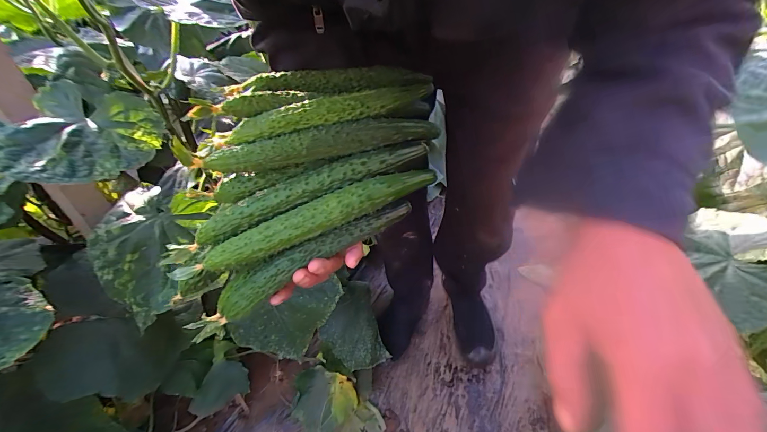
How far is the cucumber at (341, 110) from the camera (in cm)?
37.6
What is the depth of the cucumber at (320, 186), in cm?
36.8
